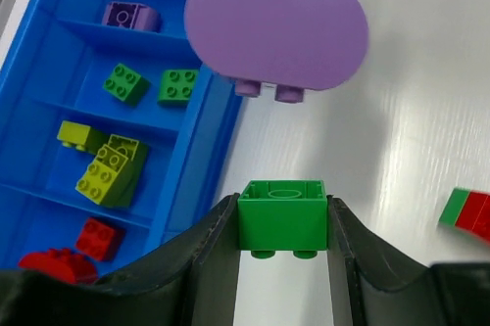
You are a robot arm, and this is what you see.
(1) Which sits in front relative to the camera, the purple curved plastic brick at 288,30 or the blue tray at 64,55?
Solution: purple curved plastic brick
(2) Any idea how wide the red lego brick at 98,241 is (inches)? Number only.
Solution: 1.4
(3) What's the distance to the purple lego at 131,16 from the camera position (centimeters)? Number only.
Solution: 40.3
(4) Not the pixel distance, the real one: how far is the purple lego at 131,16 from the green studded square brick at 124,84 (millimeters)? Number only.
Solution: 79
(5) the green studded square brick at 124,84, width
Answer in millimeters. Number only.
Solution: 38
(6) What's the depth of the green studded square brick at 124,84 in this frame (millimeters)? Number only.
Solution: 383
